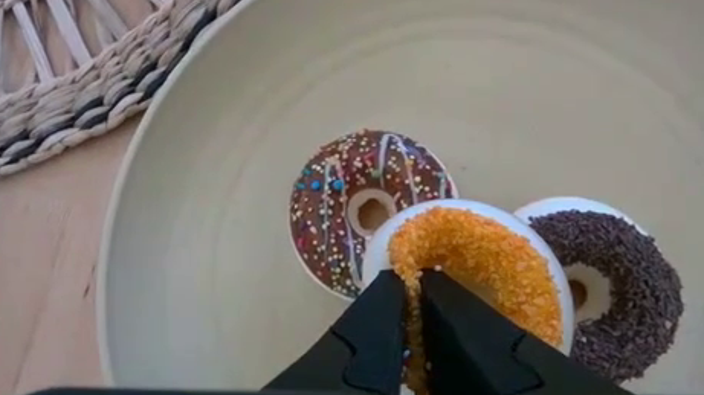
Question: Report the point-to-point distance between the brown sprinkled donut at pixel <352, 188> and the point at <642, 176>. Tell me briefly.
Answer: That's roughly 0.102 meters.

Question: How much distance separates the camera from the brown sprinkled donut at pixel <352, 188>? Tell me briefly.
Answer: About 0.124 meters from the camera.

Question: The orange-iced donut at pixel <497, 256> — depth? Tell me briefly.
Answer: The camera is 0.107 meters from the orange-iced donut at pixel <497, 256>.

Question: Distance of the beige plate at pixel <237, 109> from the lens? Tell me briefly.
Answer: It's 0.179 meters away.

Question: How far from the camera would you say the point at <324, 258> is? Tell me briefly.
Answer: 0.124 meters or so.

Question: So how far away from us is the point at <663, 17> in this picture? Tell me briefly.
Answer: Roughly 0.157 meters from the viewpoint.

